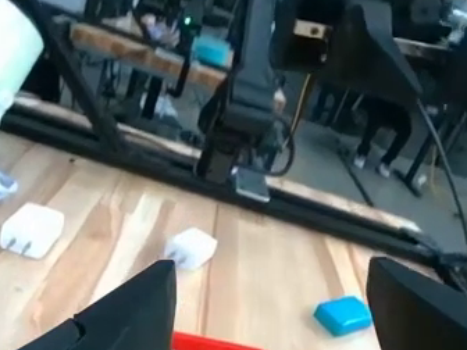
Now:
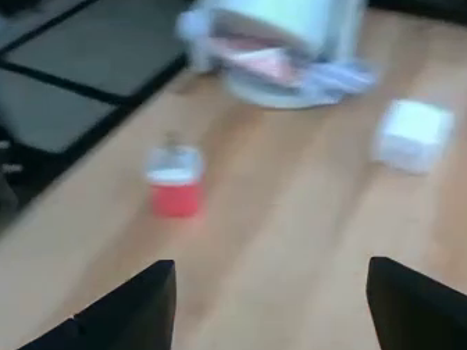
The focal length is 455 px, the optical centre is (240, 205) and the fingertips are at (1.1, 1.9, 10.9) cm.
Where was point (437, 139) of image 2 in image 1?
[52, 233]
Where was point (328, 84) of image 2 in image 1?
out of view
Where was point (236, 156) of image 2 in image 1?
out of view
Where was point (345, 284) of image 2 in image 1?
out of view
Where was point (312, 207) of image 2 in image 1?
out of view
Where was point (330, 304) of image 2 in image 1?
out of view
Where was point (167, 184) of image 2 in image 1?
out of view
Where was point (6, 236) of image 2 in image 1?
out of view
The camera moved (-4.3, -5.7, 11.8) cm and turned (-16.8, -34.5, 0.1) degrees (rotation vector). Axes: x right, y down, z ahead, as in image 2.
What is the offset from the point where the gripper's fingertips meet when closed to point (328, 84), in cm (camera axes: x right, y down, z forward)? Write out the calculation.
In image 1: out of view, so can't triangulate
Depth ~ 34.1 cm
Right of the camera = (x - centre x) * depth / focal length = (328 - 240) * 34.1 / 455 = 6.6 cm
Down from the camera = (y - centre y) * depth / focal length = (84 - 205) * 34.1 / 455 = -9.1 cm
From the fingertips = (right, down, depth) - fingertips = (6.6, -9.1, 34.1) - (1.1, 1.9, 10.9) = (5.5, -11.0, 23.2) cm
Would the fingertips close on that exact spot? no
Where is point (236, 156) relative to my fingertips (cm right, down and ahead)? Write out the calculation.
In image 1: out of view, so can't triangulate
Depth ~ 32.6 cm
Right of the camera = (x - centre x) * depth / focal length = (236 - 240) * 32.6 / 455 = -0.3 cm
Down from the camera = (y - centre y) * depth / focal length = (156 - 205) * 32.6 / 455 = -3.5 cm
From the fingertips = (right, down, depth) - fingertips = (-0.3, -3.5, 32.6) - (1.1, 1.9, 10.9) = (-1.4, -5.4, 21.7) cm
Would the fingertips close on that exact spot? no
